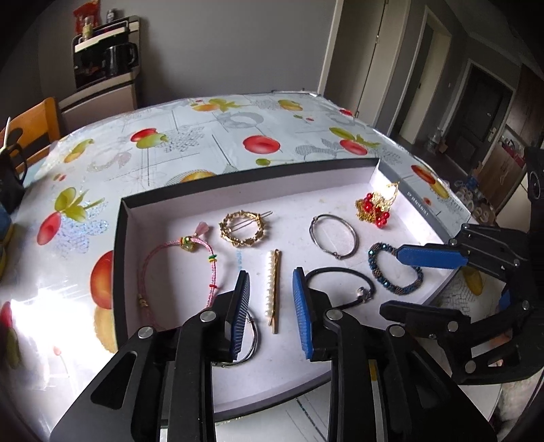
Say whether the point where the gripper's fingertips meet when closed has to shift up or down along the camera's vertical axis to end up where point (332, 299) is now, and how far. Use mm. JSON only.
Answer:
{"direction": "down", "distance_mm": 23}

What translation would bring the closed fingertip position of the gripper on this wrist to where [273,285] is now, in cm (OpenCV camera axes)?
(0.1, 1.0, 2.1)

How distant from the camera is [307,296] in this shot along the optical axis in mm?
93

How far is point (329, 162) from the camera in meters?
0.21

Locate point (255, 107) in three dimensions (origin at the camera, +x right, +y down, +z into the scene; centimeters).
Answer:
(-3.6, -25.7, 40.6)

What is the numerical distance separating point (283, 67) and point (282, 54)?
99 millimetres

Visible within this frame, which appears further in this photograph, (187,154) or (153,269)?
(187,154)

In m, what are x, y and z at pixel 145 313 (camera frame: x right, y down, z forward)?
(-0.093, 0.065, 0.123)

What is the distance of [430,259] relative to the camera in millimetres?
124

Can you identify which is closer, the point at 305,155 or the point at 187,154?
the point at 187,154

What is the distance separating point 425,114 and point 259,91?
2.57 meters

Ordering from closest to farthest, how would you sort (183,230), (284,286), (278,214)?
(284,286) → (183,230) → (278,214)

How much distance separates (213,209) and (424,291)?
225 millimetres

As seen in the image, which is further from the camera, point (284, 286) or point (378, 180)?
point (378, 180)

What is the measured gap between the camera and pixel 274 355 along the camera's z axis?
12.1cm

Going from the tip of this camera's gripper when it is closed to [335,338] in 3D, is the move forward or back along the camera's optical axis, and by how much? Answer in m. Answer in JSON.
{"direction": "back", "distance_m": 0.061}

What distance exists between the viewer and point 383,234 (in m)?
0.20

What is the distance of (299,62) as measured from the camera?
114.7cm

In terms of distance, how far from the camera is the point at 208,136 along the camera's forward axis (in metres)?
0.30

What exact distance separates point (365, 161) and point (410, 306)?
0.617 feet

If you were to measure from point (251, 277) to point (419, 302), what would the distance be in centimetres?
15.7

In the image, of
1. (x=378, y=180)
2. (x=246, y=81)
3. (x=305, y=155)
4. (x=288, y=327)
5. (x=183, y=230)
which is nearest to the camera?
(x=288, y=327)

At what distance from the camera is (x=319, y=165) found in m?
0.21

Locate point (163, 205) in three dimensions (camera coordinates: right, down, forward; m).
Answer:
(-0.096, -0.017, 0.166)

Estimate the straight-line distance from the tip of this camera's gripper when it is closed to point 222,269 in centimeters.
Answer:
4.8

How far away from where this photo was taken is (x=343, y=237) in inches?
7.61

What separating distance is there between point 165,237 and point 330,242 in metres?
0.15
